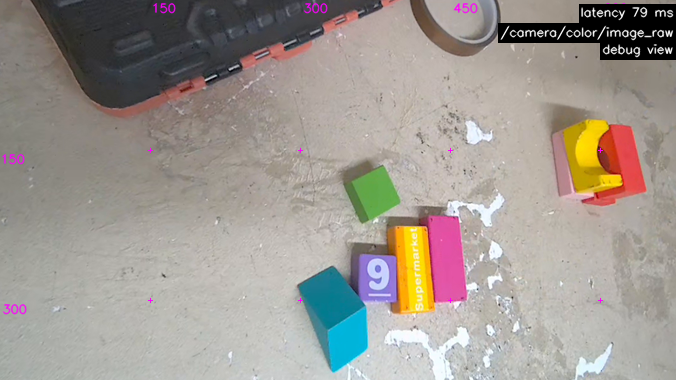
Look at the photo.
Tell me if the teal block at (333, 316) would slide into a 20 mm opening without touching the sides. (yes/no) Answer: No.
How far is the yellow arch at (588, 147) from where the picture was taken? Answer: 402 mm.
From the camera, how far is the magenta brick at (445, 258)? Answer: 324 mm.
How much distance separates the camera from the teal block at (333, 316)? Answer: 269 mm.
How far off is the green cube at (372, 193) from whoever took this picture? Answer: 313 mm.
